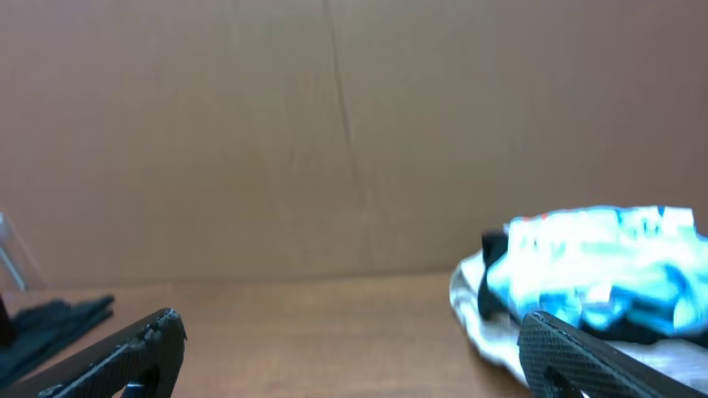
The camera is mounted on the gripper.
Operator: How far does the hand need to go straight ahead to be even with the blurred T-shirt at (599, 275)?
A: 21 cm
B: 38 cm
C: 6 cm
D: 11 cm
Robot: A
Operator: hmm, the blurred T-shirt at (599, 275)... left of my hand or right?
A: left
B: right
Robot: B
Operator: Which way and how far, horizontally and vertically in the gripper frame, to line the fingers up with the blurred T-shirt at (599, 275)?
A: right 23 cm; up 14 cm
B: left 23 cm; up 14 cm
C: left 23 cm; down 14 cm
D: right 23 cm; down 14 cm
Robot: D
